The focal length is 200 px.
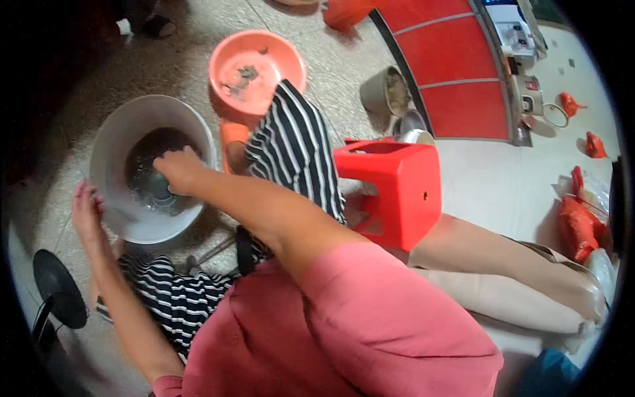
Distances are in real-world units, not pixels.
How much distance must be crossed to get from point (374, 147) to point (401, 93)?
530 millimetres

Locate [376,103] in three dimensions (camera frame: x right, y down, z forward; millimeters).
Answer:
(347, -599, 1030)

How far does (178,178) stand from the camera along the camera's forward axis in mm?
300

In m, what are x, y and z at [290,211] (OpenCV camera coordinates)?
(-0.030, 0.004, 0.226)

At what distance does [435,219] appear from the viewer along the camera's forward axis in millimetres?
640

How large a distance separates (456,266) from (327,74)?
0.97 meters

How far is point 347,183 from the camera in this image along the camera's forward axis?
1.03 meters

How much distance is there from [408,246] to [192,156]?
606mm

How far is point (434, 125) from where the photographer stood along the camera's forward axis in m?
1.29

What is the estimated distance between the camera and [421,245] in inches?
24.96

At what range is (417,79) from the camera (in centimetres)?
110.6

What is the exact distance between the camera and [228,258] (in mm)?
723

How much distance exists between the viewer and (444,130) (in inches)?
50.08

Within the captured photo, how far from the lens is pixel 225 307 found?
211 millimetres

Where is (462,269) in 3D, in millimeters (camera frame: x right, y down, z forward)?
(426, 180, 462)
